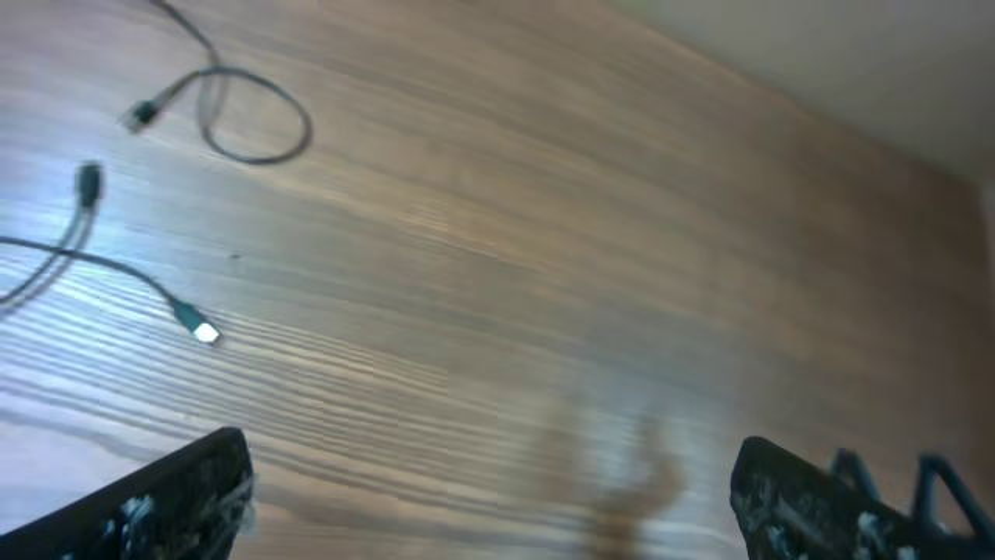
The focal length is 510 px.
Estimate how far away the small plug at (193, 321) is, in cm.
40.6
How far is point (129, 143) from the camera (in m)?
0.42
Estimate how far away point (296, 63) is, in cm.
48.9
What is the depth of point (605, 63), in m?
0.63
